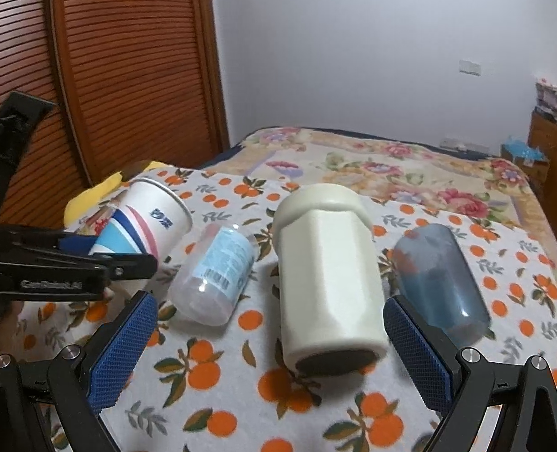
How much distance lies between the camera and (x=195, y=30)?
3.188ft

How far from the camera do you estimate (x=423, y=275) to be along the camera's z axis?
18.8cm

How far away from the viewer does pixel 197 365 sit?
0.19 meters

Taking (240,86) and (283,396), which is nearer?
(283,396)

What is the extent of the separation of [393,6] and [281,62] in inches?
37.72

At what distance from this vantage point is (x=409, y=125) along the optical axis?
70.94 inches

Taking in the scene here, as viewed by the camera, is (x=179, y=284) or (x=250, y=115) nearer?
(x=179, y=284)

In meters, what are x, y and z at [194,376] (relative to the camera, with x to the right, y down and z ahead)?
(-0.063, 0.116, 0.185)

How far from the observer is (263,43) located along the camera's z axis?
1.80 meters

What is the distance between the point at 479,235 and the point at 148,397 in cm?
39.3

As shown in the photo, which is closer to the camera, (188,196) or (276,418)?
(276,418)

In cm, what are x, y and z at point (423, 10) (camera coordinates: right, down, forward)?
(98.1, -141.3, 125.0)

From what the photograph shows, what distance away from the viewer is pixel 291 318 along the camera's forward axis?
164 mm

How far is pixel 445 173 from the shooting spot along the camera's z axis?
97.9cm

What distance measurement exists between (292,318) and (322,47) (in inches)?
80.51

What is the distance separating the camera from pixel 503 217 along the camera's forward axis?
71.9 cm

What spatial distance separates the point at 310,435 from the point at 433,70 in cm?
208.6

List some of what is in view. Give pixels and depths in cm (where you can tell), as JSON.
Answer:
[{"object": "cream mug", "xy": [331, 277], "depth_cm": 16.8}, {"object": "blue tumbler", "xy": [440, 277], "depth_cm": 17.8}, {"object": "clear plastic cup", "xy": [217, 279]}]
